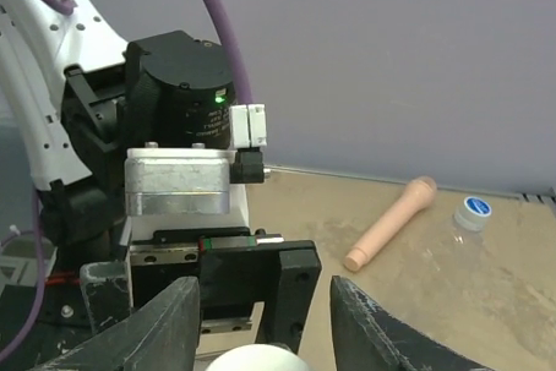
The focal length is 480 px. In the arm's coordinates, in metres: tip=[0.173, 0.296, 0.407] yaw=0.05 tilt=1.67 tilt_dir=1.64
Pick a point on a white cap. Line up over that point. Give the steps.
White cap: at (473, 214)
Where the gripper would land: below the picture
Error right in the picture ≈ 0.236 m
Error up in the picture ≈ 0.264 m
Picture right, in the arm's axes = (cos(yaw), sin(yaw)) = (cos(0.05), sin(0.05)) = (0.999, 0.050)
Picture up, in the arm's axes = (-sin(yaw), cos(yaw)) = (-0.050, 0.999)
Move = error right · picture right + error up · picture up = 0.236 · (0.999, 0.050) + 0.264 · (-0.050, 0.999) = (0.223, 0.276) m
Goal = tip + move = (0.173, 0.296) + (0.223, 0.276) = (0.396, 0.572) m
Length of the move = √(0.223² + 0.276²) = 0.355 m
Lined up already (within 0.02 m)? 0.355 ≥ 0.02, so no
